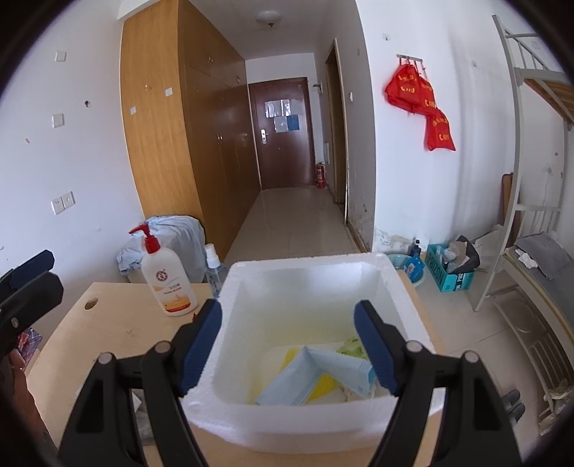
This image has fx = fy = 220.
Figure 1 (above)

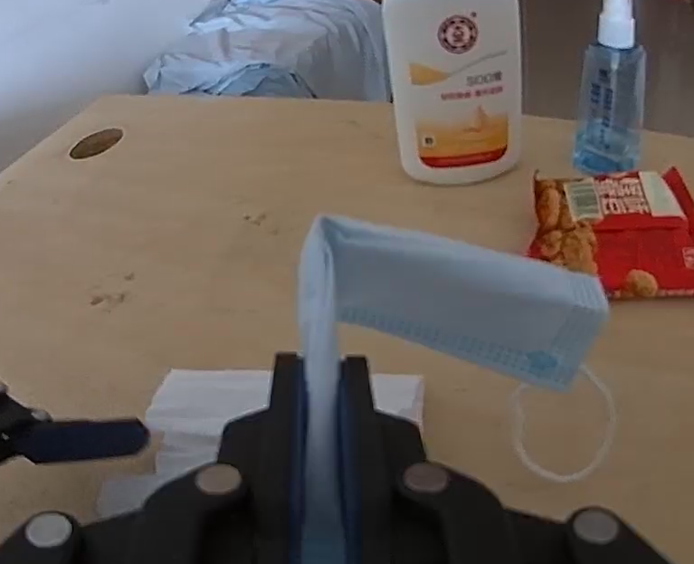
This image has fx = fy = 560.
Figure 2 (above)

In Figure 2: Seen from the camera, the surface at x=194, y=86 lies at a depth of 1.3 m.
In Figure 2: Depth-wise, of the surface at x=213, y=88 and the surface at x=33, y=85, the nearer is the surface at x=33, y=85.
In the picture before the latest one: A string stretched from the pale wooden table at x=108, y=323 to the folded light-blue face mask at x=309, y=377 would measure 0.5 m.
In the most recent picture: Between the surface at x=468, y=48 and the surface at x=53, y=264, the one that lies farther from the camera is the surface at x=53, y=264.
